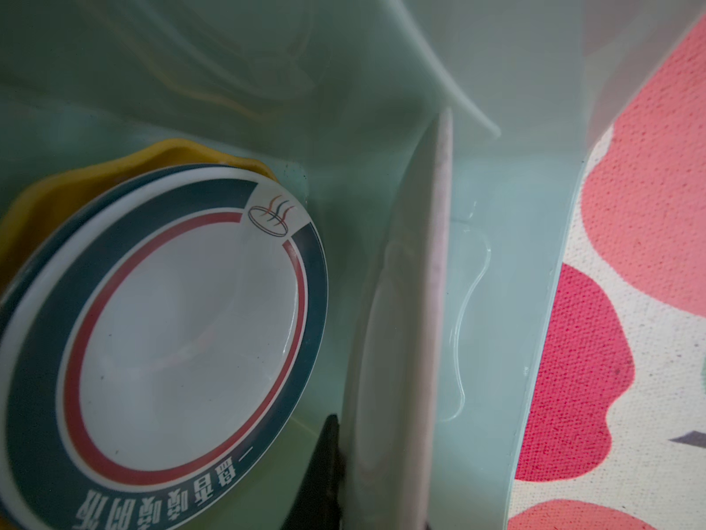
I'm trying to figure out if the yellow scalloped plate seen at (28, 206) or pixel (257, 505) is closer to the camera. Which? Going with the yellow scalloped plate seen at (28, 206).
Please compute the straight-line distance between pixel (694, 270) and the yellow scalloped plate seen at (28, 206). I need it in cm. roughly 31.3 cm
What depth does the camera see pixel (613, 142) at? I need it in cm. 17.3 cm or so.
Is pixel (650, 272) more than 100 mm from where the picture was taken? Yep.
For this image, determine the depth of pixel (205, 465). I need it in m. Close to 0.174 m.
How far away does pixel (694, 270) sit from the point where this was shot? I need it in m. The camera is 0.170 m from pixel (694, 270).
